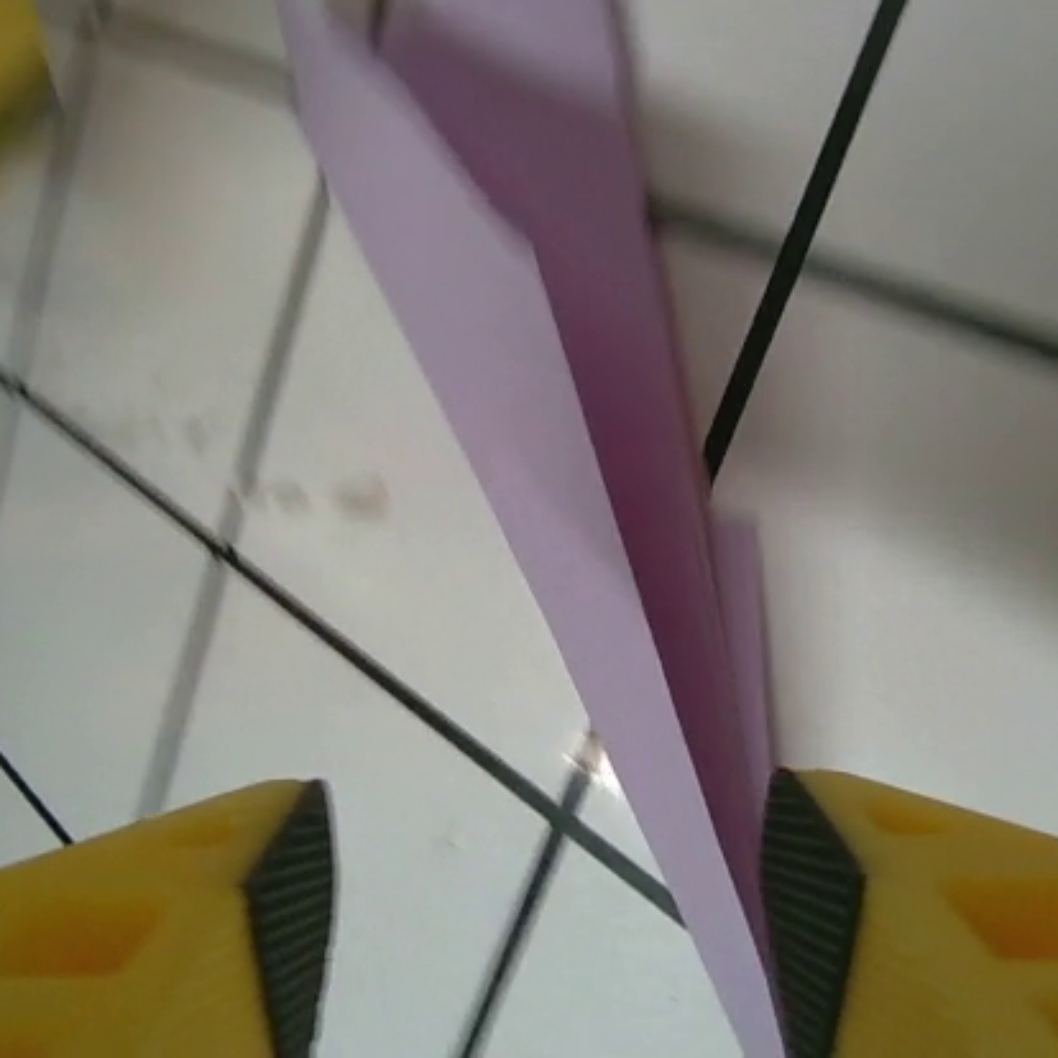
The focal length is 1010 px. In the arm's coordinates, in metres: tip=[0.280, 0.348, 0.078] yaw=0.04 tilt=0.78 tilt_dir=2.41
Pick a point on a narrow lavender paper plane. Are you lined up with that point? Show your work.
Narrow lavender paper plane: at (474, 144)
Spot straight below the gripper: (815, 705)
Gap right in the picture ≈ -0.057 m
Gap up in the picture ≈ 0.096 m
Picture right, in the arm's axes = (cos(yaw), sin(yaw)) = (cos(0.04), sin(0.04)) = (0.999, 0.040)
Picture up, in the arm's axes = (-sin(yaw), cos(yaw)) = (-0.040, 0.999)
Move = gap right × picture right + gap up × picture up = -0.057 × (0.999, 0.040) + 0.096 × (-0.040, 0.999) = (-0.061, 0.094) m
Goal = tip + move = (0.280, 0.348) + (-0.061, 0.094) = (0.219, 0.442) m
Distance to move = √((-0.061)² + 0.094²) = 0.112 m
Lined up (within 0.02 m)? 0.112 ≥ 0.02, so no
